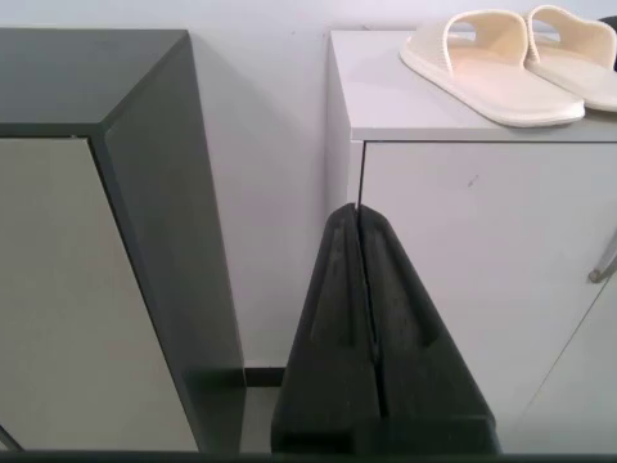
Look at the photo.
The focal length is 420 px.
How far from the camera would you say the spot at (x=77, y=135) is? 11.2 inches
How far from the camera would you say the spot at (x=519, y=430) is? 22.1 inches
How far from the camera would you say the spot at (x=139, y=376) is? 17.7 inches
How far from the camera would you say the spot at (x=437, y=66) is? 13.5 inches
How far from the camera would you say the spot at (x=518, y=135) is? 11.3 inches
